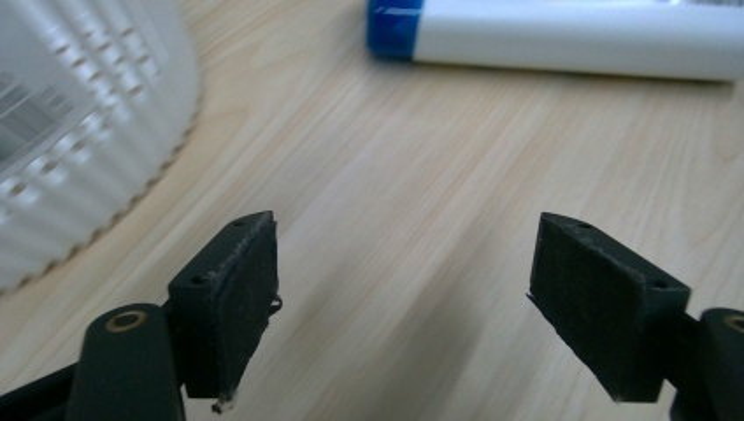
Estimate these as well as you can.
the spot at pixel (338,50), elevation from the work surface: 0.0 cm
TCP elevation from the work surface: 2.3 cm
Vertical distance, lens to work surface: 13.0 cm
